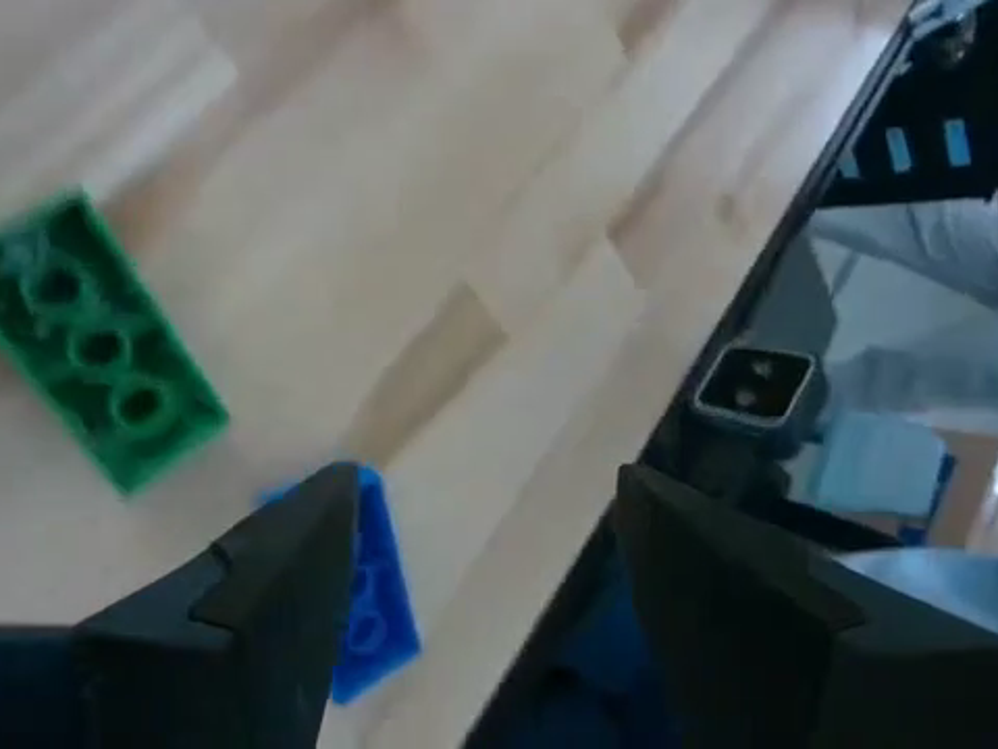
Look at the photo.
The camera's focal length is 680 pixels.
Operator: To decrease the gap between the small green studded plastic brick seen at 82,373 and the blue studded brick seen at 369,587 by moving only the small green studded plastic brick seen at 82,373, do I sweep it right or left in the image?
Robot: Right
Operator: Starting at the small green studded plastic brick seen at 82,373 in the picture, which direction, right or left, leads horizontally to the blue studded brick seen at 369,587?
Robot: Right
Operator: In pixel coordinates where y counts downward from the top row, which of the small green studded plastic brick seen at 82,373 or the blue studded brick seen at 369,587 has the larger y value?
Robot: The blue studded brick
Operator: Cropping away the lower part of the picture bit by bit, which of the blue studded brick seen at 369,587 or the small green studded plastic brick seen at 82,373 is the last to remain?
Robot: The small green studded plastic brick
